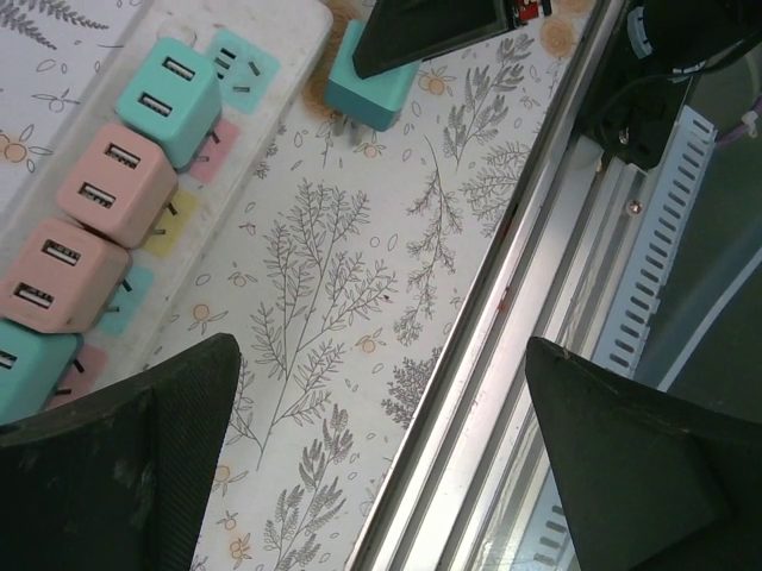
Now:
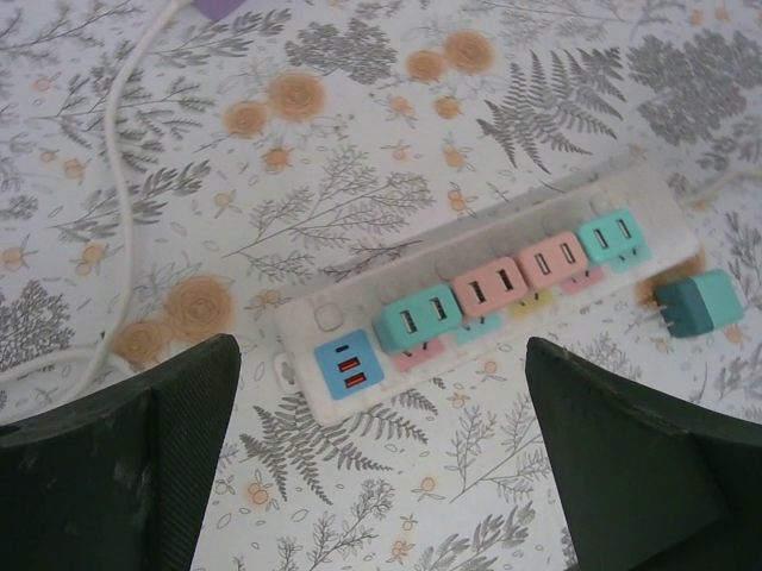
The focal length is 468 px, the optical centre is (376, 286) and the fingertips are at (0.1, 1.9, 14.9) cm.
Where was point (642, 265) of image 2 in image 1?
[275, 81]
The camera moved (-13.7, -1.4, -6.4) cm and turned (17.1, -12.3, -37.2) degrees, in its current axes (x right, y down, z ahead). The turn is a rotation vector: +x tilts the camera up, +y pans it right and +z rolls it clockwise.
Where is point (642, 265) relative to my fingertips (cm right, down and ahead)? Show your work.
In image 1: (275, 81)
Lens distortion: small
Corrected for the turn = (275, 81) rotated by (-17.1, 12.3, 37.2) degrees = (465, 237)
Disparity in x = 465 - 642 = -177 px
Pixels from centre = 465 - 376 = 89 px
Depth = (focal length * move right - pixels from centre * move ahead) / disparity = (468 * (-13.7) - 89 * (-6.4)) / (-177) = (-6411.6 - (-569.6)) / (-177) = -5842 / (-177) = 33.0 cm
Right of the camera = (x - centre x) * depth / focal length = (642 - 376) * 33.0 / 468 = 18.8 cm
Down from the camera = (y - centre y) * depth / focal length = (265 - 286) * 33.0 / 468 = -1.5 cm
From the fingertips = (right, down, depth) - fingertips = (18.8, -1.5, 33.0) - (0.1, 1.9, 14.9) = (18.7, -3.4, 18.1) cm
Is that point where the fingertips would close? no
